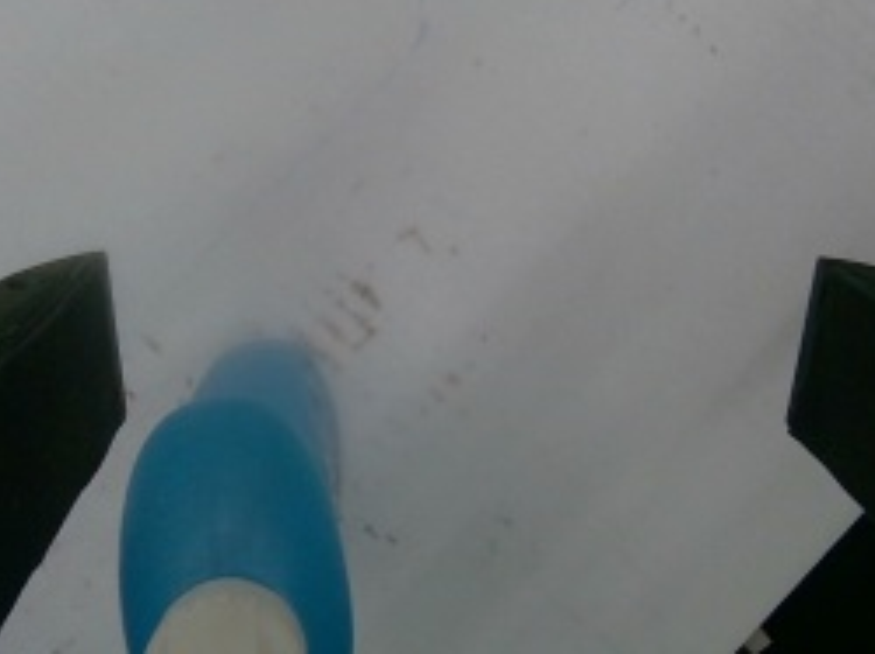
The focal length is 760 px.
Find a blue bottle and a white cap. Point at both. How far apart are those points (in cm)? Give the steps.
Blue bottle: at (232, 543), depth ≈ 16.2 cm
White cap: at (232, 617), depth ≈ 14.6 cm
Offset in the image plane ≈ 0.9 cm
Depth offset = 16.2 − 14.6 = 1.6 cm
Distance = √(offset in the image plane² + depth offset²) = √(0.9² + 1.6²) = 1.8 cm
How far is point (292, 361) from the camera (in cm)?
33.3
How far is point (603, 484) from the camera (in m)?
0.345
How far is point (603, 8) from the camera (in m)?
0.350
